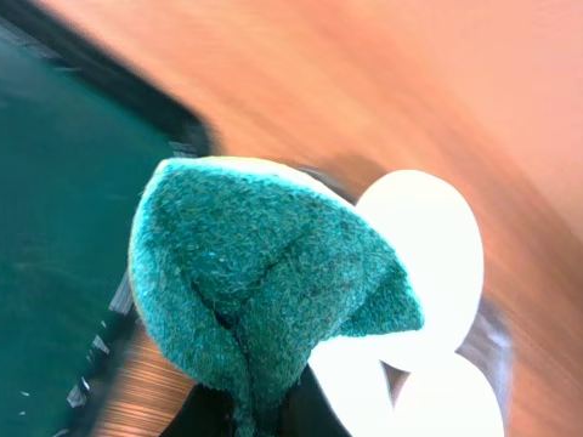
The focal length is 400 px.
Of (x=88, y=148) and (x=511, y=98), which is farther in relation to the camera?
(x=511, y=98)

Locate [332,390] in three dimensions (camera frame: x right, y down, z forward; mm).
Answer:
(33, 143, 329)

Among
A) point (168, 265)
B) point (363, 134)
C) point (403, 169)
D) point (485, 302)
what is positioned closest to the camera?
point (168, 265)

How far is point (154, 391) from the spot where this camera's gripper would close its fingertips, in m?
0.187

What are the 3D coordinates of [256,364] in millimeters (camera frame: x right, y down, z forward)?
(-7, 31, 83)

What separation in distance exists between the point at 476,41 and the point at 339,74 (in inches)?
7.23

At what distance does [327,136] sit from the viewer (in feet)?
1.239

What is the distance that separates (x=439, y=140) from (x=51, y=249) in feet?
1.440

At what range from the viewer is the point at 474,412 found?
44.9 cm

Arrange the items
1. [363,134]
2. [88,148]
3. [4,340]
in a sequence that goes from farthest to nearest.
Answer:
[363,134]
[88,148]
[4,340]

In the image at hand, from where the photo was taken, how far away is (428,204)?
1.350 ft

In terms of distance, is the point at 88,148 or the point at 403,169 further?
the point at 403,169

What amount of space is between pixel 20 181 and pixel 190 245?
0.192 metres

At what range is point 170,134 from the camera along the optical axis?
27.0 centimetres

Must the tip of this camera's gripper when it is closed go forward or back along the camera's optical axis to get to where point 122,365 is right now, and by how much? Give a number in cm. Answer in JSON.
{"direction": "forward", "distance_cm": 14.0}

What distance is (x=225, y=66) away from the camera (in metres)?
0.317

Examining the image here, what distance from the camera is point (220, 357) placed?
0.077m

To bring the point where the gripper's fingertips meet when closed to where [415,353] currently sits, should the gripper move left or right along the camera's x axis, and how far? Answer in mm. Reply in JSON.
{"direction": "right", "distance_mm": 126}

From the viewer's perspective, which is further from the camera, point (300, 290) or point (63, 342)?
point (63, 342)

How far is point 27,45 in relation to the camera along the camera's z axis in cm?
22.4

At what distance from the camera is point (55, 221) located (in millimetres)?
222

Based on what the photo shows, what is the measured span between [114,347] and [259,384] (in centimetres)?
18.9

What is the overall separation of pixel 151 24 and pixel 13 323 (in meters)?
0.221

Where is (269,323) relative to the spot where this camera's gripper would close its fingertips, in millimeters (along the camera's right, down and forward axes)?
(3, -12, -11)

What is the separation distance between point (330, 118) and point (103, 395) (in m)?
0.298

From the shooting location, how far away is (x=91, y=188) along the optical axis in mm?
237

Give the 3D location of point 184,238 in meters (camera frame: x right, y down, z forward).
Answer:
(-0.022, 0.004, 0.080)
